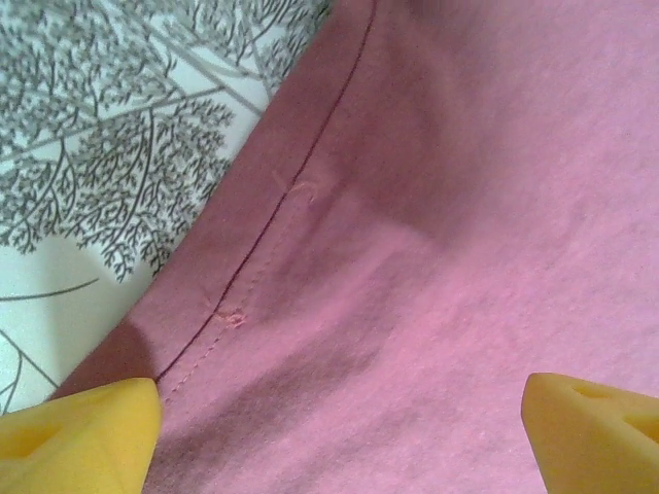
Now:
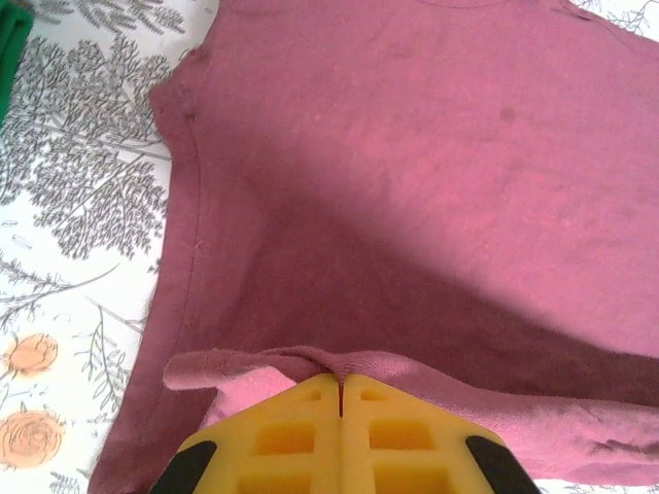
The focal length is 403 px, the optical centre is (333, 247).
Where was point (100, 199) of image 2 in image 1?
[103, 141]
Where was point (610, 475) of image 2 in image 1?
out of view
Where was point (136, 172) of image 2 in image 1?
[195, 117]
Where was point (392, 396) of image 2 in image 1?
on the gripper
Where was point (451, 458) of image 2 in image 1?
on the gripper
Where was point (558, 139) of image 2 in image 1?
out of view
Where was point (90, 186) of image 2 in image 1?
[92, 109]
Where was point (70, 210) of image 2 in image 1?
[30, 142]
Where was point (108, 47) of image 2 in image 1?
out of view
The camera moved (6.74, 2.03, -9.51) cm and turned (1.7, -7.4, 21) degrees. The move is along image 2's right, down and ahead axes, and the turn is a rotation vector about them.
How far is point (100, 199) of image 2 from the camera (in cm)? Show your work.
Match in image 1: (103, 141)
Lens distortion: small
Without the rotation = (103, 141) rotated by (-1.7, 7.4, -21) degrees = (149, 234)
Parallax in x = 149 - 100 = 49 px
Pixels from centre = 149 - 333 = -184 px
Depth = (focal length * move right - pixels from centre * move ahead) / parallax = (403 * 6.74 - (-184) * (-9.51)) / 49 = (2716.22 - 1749.84) / 49 = 966.38 / 49 = 19.7 cm
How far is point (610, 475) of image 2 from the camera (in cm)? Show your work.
Match in image 1: out of view, so can't triangulate
Estimated depth: about 27.2 cm
